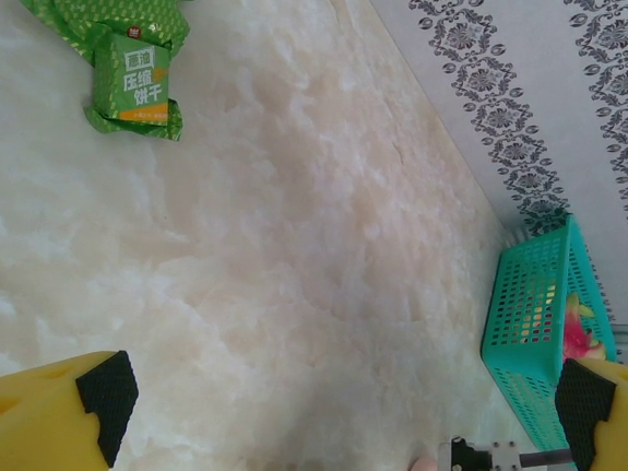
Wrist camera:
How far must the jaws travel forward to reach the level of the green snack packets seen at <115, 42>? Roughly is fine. 156 mm forward.
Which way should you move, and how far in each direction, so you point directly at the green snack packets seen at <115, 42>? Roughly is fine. Move the gripper 113 mm to the left and 59 mm up.
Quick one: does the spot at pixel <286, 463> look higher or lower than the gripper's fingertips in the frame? The spot at pixel <286, 463> is lower in the frame.
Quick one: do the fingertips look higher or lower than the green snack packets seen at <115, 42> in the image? In the image, the fingertips appear lower than the green snack packets seen at <115, 42>.
